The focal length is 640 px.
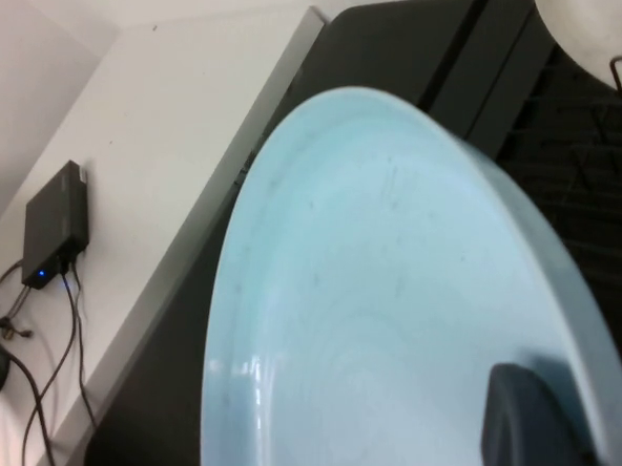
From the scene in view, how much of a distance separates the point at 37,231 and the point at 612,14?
82.9 cm

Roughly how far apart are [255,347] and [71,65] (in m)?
1.377

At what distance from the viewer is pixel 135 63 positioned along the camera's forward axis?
1.144 meters

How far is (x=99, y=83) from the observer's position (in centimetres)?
120.6

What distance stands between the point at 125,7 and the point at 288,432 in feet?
3.634

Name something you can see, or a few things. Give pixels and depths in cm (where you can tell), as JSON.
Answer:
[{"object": "plate", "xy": [373, 291]}, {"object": "rack", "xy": [563, 144], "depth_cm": 46.8}]

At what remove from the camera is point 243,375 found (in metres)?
0.252

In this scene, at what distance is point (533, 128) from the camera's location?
49.0 centimetres

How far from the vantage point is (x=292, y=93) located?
0.744 meters

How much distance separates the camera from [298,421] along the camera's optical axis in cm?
22.6

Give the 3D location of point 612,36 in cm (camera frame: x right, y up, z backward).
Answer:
(18.9, 12.4, -40.5)

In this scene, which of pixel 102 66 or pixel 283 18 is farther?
pixel 102 66

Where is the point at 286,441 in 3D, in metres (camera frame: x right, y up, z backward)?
(-0.009, -0.076, -0.231)

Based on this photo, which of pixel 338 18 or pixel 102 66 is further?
pixel 102 66

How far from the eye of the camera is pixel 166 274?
2.563ft

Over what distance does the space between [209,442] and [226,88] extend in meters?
0.710

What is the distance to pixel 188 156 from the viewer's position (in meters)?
0.864

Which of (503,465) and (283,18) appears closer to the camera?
(503,465)
